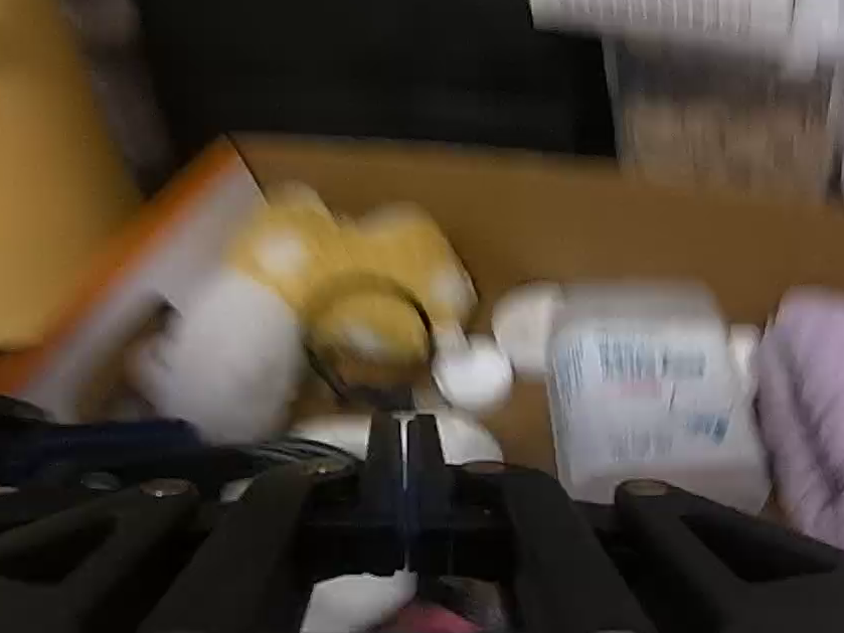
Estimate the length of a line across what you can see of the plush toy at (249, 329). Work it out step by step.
Actual size: about 13.4 cm
Edge pixels: (141, 391), (436, 225)
Size in the image = sqrt((436 - 141)^2 + (391 - 225)^2) = 338 px
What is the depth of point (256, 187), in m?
0.34
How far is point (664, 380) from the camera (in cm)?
22.6
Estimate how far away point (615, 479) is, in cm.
20.9
